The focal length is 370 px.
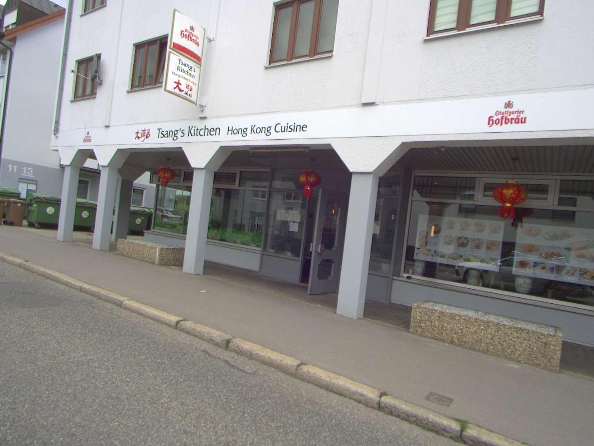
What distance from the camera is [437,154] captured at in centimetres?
584

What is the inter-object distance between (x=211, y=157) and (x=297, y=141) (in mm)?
2445

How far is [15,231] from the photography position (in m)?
14.0

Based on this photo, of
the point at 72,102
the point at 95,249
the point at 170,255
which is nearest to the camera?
the point at 170,255

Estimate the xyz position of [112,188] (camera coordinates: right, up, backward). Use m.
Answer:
(-5.51, 0.99, -11.44)

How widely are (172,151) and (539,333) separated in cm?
902

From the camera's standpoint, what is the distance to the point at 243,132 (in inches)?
317

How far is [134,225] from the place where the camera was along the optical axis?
1975 centimetres

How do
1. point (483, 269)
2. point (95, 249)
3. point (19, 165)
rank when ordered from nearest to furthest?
point (483, 269)
point (95, 249)
point (19, 165)

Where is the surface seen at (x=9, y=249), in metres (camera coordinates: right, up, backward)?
(-7.01, -0.63, -9.45)

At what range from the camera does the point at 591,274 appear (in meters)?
6.37

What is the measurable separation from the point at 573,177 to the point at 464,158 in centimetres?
211

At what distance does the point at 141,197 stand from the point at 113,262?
17.6m

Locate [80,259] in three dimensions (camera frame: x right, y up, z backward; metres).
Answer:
(-5.18, -0.85, -9.16)

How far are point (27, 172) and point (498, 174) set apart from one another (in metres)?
22.3

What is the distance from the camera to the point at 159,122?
986cm

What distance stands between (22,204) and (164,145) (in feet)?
34.6

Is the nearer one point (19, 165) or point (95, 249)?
point (95, 249)

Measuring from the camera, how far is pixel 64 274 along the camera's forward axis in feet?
24.0

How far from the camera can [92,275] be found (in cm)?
748

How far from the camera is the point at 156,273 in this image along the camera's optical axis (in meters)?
8.44

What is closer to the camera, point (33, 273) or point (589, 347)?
point (589, 347)
